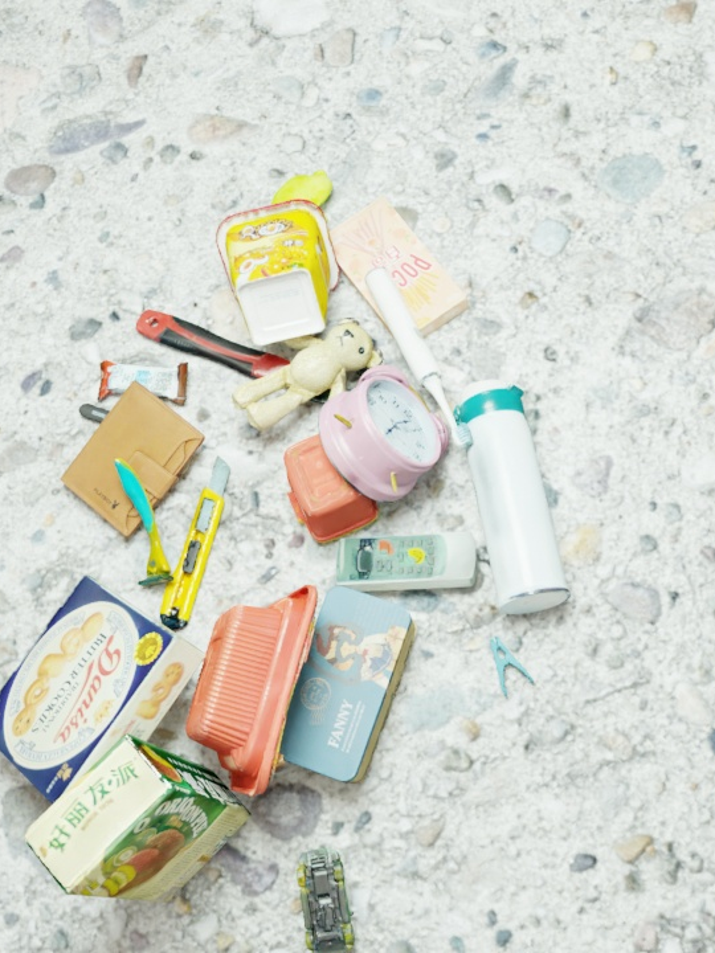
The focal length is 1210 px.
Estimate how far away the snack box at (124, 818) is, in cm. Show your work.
Edge pixels: (198, 764), (68, 894)
True span across the line of sight ≈ 15.4 cm
Span in pixels = √((198 - 68)² + (894 - 764)²) = 184 px
Distance = focal length · true span / span in pixels = 1210 · 15.4 / 184 = 101.3 cm
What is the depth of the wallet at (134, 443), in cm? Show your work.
Edge pixels: (172, 408), (94, 512)
True span across the line of sight ≈ 13.3 cm
Span in pixels = √((172 - 94)² + (512 - 408)²) = 130 px
Distance = focal length · true span / span in pixels = 1210 · 13.3 / 130 = 123.8 cm
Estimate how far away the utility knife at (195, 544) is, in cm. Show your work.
Edge pixels: (223, 459), (170, 628)
True span across the line of sight ≈ 17.8 cm
Span in pixels = √((223 - 170)² + (628 - 459)²) = 177 px
Distance = focal length · true span / span in pixels = 1210 · 17.8 / 177 = 121.7 cm
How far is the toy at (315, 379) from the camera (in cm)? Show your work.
Edge pixels: (237, 407), (371, 336)
True span across the line of sight ≈ 15.1 cm
Span in pixels = √((371 - 237)² + (407 - 336)²) = 152 px
Distance = focal length · true span / span in pixels = 1210 · 15.1 / 152 = 120.2 cm
